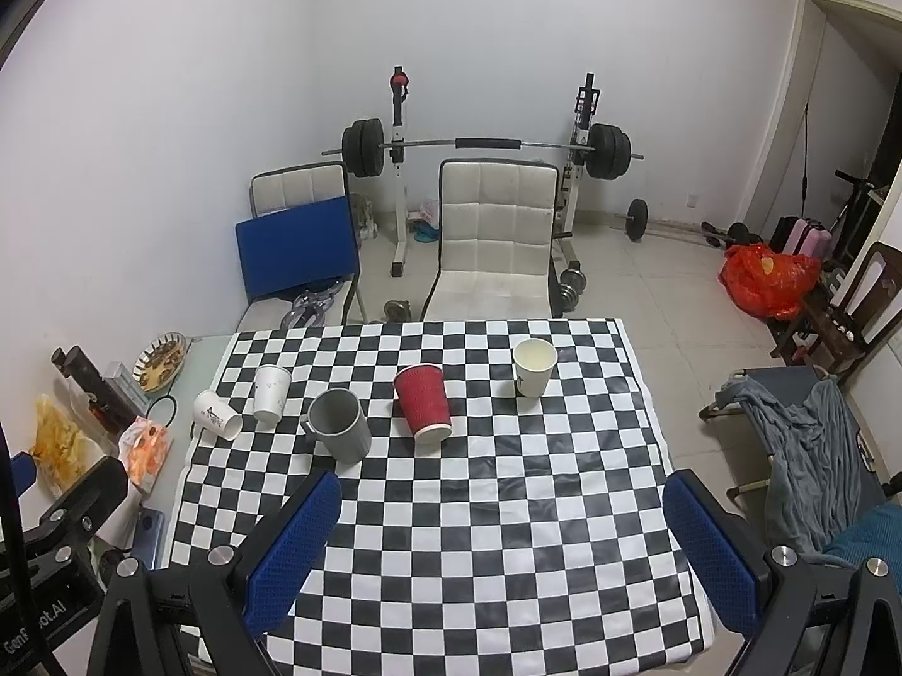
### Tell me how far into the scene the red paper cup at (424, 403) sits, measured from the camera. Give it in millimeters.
579

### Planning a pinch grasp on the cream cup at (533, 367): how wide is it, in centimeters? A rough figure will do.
6

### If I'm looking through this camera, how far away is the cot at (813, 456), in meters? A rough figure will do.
1.14

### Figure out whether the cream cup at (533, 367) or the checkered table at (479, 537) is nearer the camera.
checkered table

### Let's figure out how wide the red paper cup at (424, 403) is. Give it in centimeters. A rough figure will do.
7

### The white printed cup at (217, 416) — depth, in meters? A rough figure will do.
0.54

